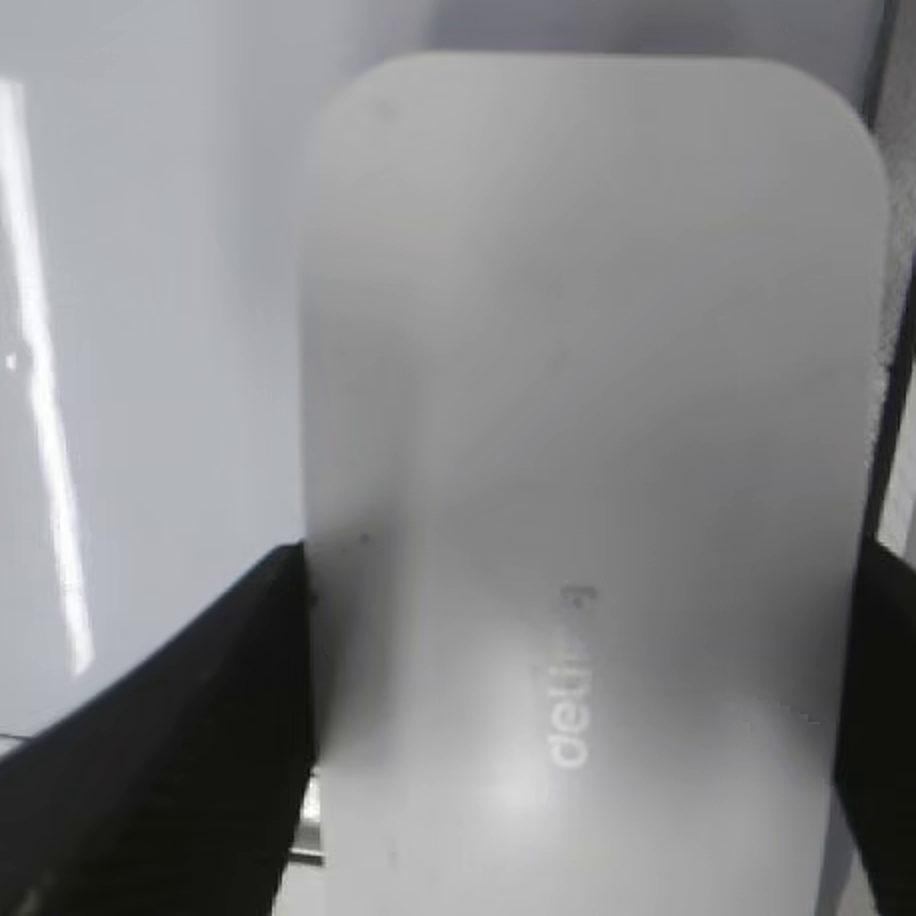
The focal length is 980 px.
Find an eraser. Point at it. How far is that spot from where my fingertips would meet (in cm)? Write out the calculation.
Where the fingertips would meet: at (571, 605), depth ≈ 12.1 cm
Eraser: at (587, 355), depth ≈ 10.5 cm
Forward = object depth − fingertip depth = 10.5 − 12.1 = -1.6 cm
Right of the fingertips ≈ 0.2 cm
Down from the fingertips ≈ -3.0 cm
Straight-line distance = √(forward² + right² + down²) = √((-1.6)² + 0.2² + (-3.0)²) = 3.4 cm
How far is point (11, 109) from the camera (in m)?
0.16
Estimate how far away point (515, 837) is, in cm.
11.6
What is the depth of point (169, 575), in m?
0.18
